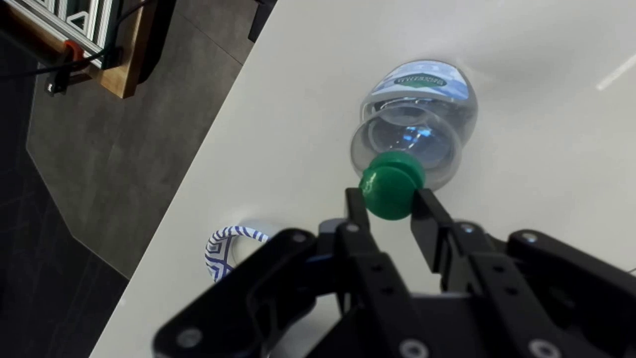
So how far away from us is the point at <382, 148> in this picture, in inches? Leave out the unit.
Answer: 8.2
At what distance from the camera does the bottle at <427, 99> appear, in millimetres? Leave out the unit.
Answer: 243
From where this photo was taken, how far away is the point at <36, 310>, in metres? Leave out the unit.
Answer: 2.913
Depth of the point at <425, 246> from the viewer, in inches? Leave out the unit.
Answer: 6.0
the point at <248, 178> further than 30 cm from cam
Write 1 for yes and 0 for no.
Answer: 1
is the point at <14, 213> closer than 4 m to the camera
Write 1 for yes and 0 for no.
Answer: 1
